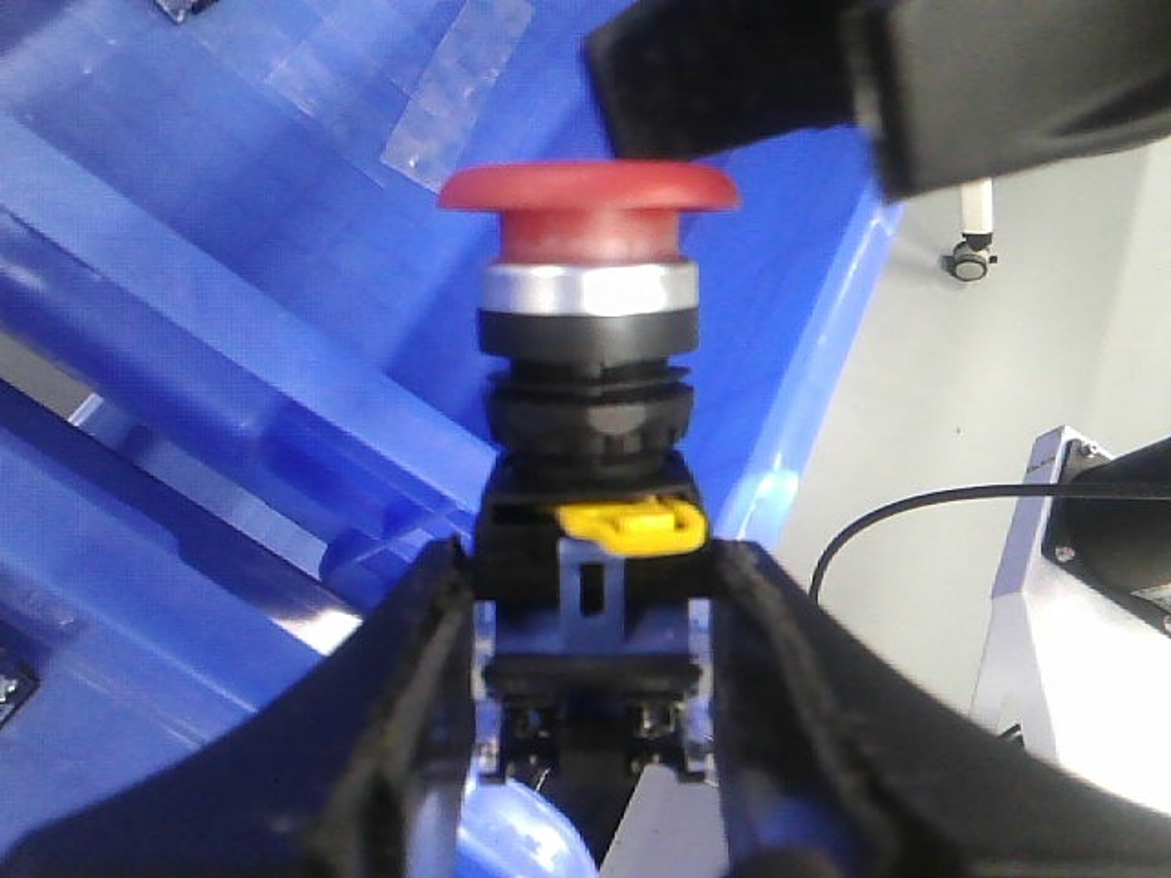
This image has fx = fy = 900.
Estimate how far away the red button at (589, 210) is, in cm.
9.6
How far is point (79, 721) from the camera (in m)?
0.267
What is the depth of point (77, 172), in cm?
17.0
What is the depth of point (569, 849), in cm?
17.7
